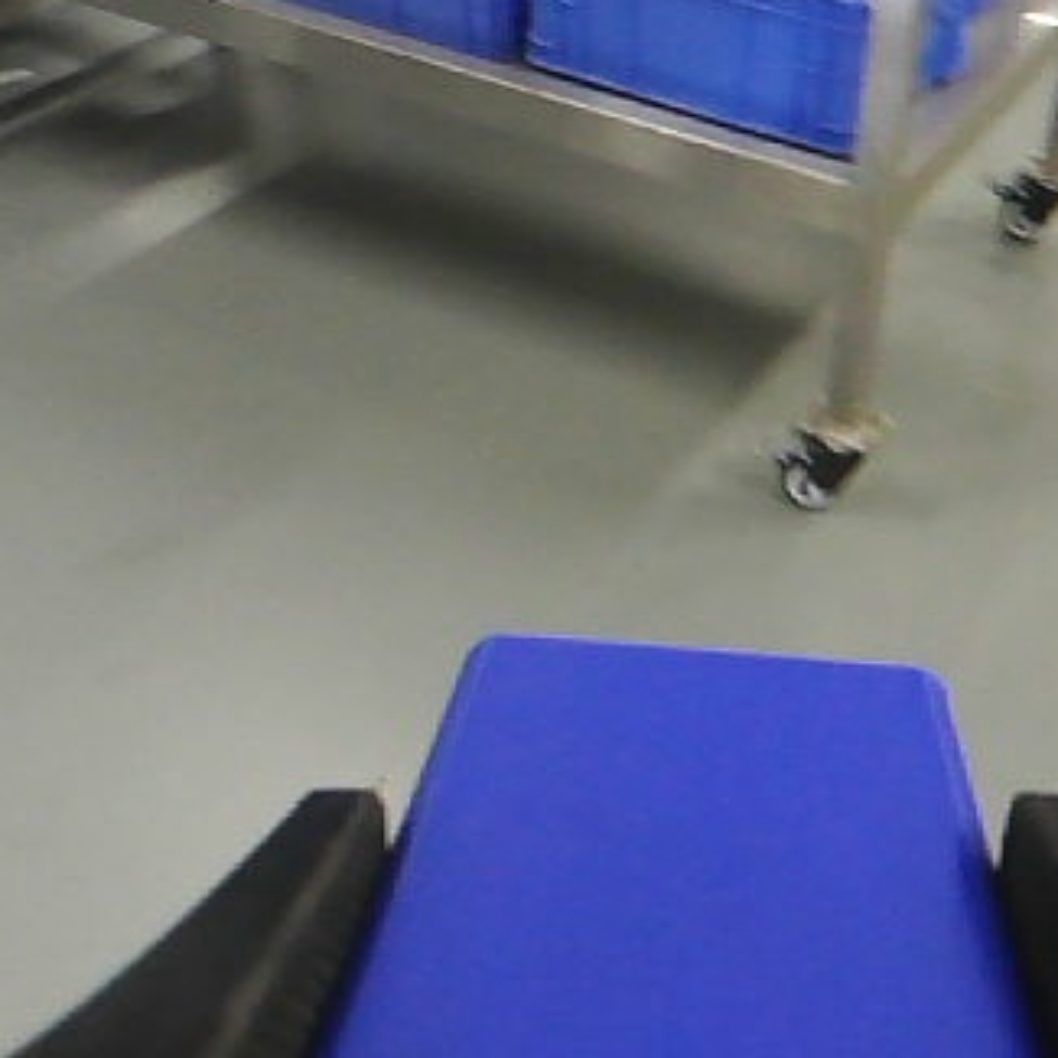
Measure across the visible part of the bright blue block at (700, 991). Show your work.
True span: about 4.9 cm
Edges: (353, 991), (1017, 991)
Apparent span = 1017 - 353 = 664 px
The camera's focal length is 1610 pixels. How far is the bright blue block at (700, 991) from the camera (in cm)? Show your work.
Distance from the camera = focal length * true span / apparent span = 1610 * 4.9 / 664 = 11.9 cm
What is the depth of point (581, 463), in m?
1.840
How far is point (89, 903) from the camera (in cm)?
133.1
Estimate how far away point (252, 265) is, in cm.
213.8
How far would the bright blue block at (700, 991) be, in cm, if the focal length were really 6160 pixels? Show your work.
Distance from the camera = focal length * true span / apparent span = 6160 * 4.9 / 664 = 45.5 cm
